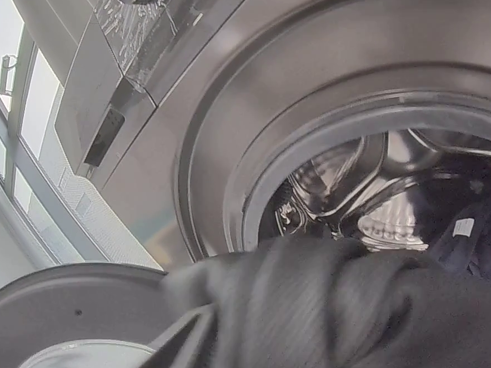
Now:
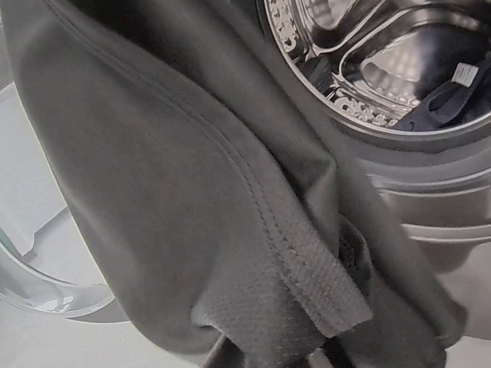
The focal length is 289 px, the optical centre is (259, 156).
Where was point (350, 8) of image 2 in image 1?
[340, 179]
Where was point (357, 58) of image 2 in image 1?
[354, 217]
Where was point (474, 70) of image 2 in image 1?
[470, 222]
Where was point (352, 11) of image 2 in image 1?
[343, 180]
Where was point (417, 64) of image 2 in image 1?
[412, 215]
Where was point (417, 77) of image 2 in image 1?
[414, 222]
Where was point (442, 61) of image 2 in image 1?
[434, 208]
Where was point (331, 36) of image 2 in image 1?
[325, 202]
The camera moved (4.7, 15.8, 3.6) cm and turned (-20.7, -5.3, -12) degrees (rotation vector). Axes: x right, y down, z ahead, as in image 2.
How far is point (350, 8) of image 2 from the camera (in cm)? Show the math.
Same point in image 1: (340, 179)
Lens distortion: too large to triangulate
Depth ≈ 47.3 cm
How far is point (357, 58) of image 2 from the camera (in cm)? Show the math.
Same point in image 1: (354, 217)
Lens distortion: too large to triangulate
Depth ≈ 52.9 cm
